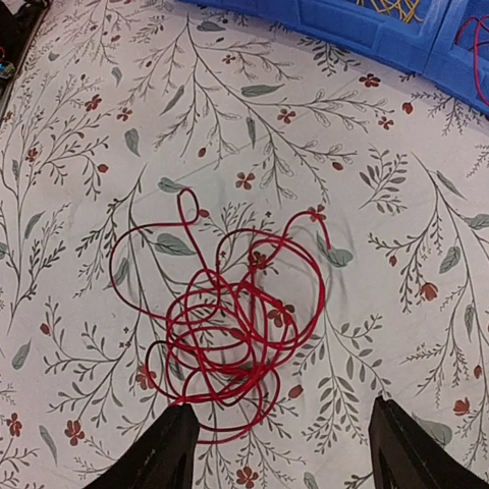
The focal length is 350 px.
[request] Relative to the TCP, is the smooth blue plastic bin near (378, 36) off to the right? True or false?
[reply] True.
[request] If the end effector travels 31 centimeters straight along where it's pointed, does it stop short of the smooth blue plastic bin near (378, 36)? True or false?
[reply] False.
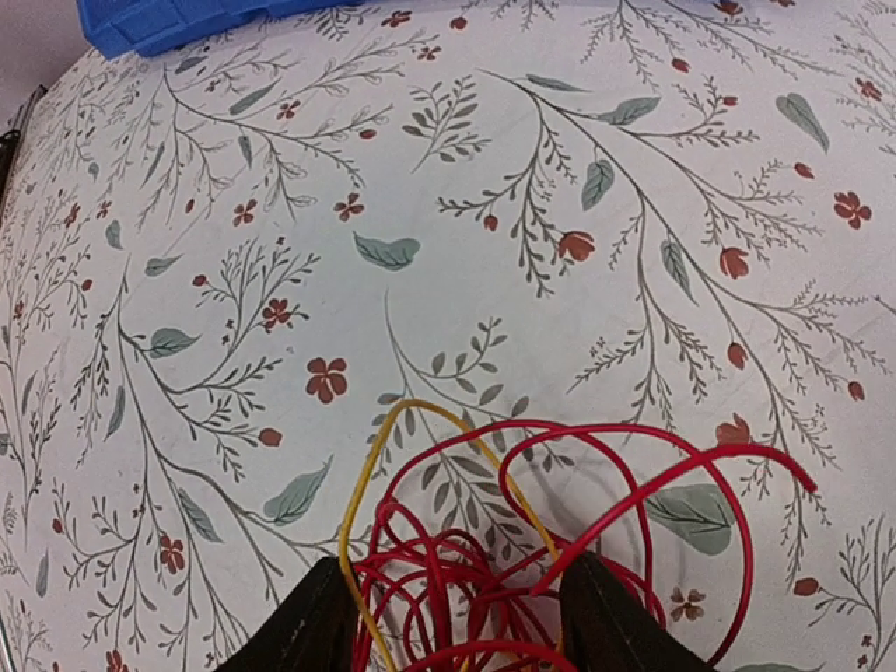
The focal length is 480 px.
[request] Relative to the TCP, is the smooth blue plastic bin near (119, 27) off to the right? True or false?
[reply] False.
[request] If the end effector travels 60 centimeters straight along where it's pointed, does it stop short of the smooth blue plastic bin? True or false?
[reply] False.
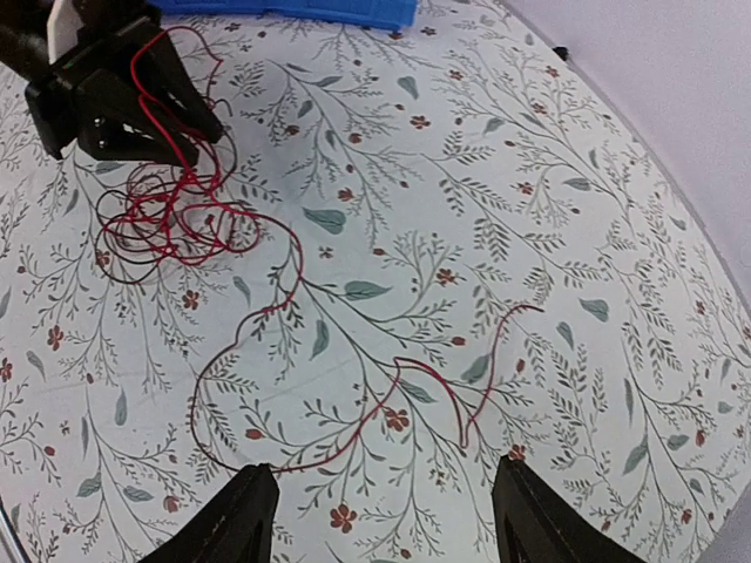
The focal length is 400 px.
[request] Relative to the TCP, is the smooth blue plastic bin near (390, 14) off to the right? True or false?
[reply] True.
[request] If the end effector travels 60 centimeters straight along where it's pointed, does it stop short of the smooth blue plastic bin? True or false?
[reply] False.
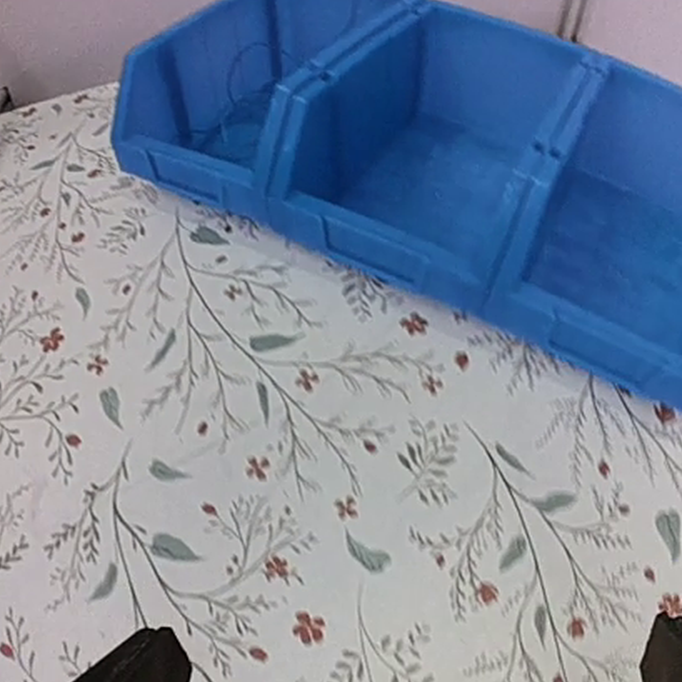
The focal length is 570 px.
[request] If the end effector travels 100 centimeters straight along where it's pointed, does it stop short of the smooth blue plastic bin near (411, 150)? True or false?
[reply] False.
